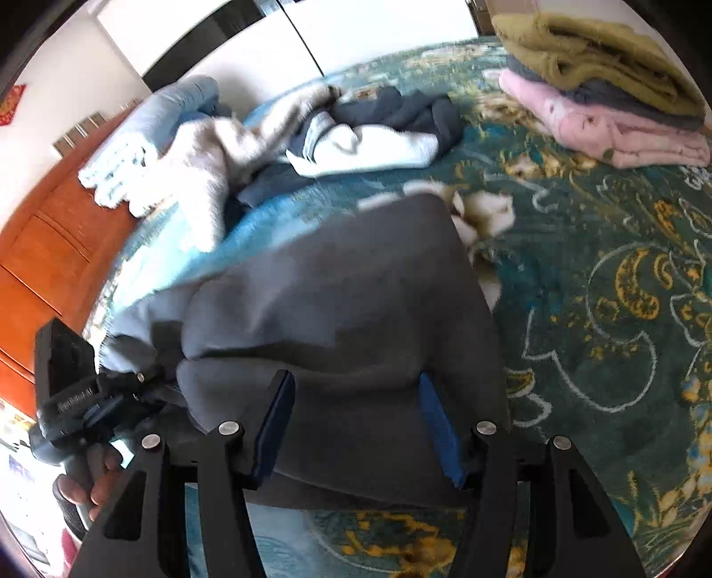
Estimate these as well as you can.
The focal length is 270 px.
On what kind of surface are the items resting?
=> A bed with a patterned cover
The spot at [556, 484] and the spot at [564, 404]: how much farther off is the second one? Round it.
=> Roughly 6 centimetres.
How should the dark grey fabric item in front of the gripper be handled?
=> It should be pinched gently at an edge and moved slowly so that it does not bunch up.
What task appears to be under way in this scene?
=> Laundry appears to be being folded and sorted into piles.
